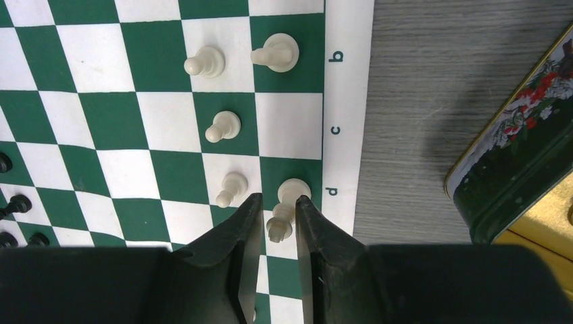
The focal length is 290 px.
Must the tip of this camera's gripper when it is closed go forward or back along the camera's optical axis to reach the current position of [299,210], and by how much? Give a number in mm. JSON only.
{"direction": "back", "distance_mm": 28}

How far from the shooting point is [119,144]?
0.625ft

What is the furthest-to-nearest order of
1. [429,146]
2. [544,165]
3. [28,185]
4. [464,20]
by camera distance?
[28,185]
[429,146]
[464,20]
[544,165]

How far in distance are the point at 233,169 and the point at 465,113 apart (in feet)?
0.42

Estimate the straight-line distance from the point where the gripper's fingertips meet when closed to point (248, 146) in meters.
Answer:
0.04

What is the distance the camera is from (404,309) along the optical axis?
30 mm

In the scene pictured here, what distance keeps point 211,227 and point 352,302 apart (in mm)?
169

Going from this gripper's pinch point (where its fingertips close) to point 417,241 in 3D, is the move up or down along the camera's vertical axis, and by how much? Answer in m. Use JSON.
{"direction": "down", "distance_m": 0.028}

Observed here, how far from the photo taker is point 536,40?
123 mm

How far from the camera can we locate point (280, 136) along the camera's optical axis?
0.17 m

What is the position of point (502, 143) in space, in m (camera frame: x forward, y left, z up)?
(0.123, -0.093, 0.009)

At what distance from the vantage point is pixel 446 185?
6.01 inches

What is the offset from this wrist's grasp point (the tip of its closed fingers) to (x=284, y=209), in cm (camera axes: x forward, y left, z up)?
(0.5, -0.4, -0.5)

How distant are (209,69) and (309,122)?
5.8 cm

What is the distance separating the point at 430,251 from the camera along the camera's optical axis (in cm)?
3.4

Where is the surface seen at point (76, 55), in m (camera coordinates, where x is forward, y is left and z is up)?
(0.171, 0.122, 0.065)

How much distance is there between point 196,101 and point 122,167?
0.08 m

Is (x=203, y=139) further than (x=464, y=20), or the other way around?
(x=203, y=139)

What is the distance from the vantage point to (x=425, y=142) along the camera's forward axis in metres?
0.15

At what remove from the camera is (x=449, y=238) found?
169 mm

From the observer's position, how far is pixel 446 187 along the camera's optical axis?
0.501ft

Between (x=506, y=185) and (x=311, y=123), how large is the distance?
0.09m

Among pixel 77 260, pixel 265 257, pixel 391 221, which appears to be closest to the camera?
pixel 77 260

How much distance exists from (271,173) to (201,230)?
7.2cm

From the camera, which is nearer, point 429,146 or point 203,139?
point 429,146

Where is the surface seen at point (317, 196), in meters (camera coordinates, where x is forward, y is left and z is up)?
(0.175, -0.021, -0.018)
